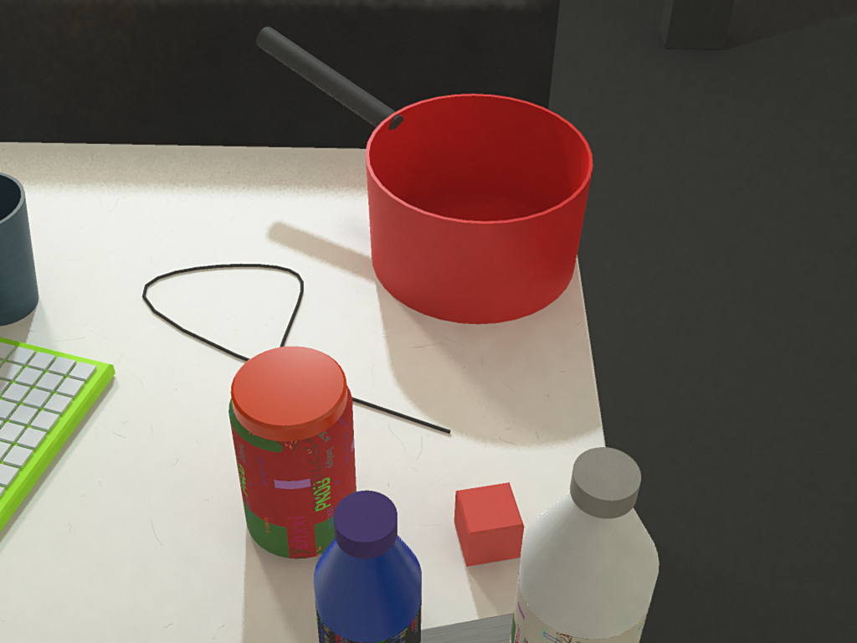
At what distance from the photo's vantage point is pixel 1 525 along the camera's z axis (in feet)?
2.590

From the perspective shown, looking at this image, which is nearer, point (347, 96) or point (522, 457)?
point (522, 457)

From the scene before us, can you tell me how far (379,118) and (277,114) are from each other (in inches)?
17.06

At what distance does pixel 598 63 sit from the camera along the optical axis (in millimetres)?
2938

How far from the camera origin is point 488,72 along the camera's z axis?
135.7 centimetres

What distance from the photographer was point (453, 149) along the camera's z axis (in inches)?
41.88

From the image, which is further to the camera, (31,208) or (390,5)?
(390,5)

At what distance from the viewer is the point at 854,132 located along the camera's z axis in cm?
270.8

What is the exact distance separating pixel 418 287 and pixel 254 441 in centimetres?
29.6

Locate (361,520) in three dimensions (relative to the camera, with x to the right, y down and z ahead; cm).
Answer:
(-3.1, 9.3, 50.6)

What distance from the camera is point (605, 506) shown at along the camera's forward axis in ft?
1.543

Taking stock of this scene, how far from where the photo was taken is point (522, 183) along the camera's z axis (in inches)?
42.33

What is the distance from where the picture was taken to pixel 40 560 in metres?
0.775

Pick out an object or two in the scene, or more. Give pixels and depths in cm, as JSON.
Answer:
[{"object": "block", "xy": [488, 524], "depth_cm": 75.6}, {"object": "pot", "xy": [464, 181], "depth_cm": 109.0}]

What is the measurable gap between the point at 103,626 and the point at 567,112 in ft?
7.291

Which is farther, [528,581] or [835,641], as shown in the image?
[835,641]

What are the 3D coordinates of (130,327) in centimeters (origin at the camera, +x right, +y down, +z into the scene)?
(-26.1, 0.6, 95.2)

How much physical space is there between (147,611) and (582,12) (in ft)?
8.912
